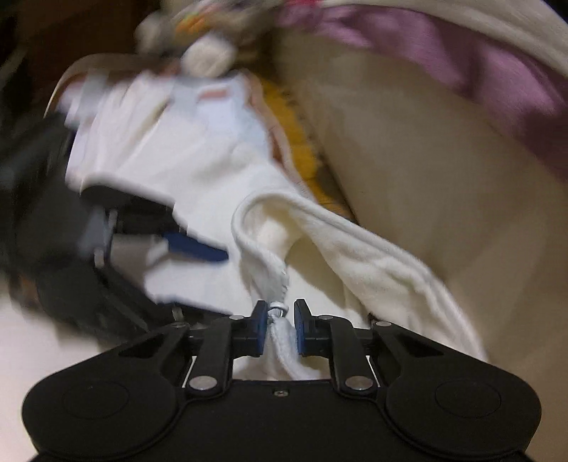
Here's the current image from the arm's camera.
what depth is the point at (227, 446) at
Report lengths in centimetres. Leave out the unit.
3.9

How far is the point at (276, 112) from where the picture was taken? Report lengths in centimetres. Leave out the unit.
42.9

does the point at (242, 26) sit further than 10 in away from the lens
Yes

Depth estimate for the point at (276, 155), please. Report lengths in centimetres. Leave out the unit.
33.8

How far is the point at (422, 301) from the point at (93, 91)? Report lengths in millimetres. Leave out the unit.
783

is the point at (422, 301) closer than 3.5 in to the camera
No

